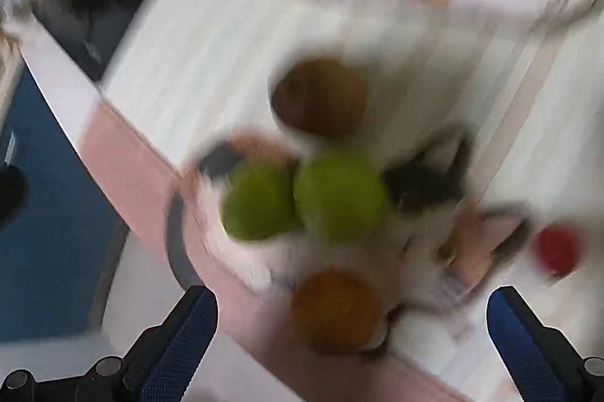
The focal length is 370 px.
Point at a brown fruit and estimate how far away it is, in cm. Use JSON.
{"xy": [321, 95], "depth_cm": 21.8}
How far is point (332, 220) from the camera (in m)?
0.215
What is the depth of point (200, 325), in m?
0.101
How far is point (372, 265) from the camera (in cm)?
25.0
